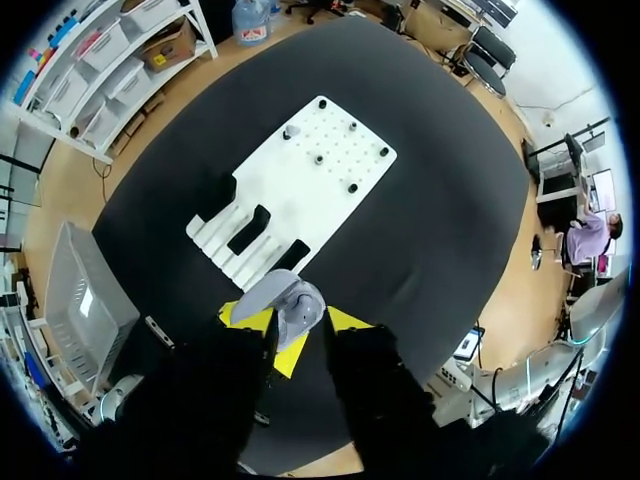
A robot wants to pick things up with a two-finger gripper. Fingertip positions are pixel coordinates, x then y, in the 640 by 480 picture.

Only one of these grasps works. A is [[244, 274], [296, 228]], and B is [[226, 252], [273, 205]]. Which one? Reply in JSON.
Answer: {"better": "B", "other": "misses"}

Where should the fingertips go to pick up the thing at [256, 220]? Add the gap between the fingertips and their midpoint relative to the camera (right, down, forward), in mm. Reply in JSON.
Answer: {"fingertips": [[221, 244], [284, 220]], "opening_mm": 88, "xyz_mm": [-71, 0, 262]}

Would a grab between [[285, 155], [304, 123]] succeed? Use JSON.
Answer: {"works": true}

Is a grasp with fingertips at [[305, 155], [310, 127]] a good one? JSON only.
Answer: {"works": false, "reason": "slips"}

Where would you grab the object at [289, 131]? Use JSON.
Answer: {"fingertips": [[288, 152], [296, 124]]}

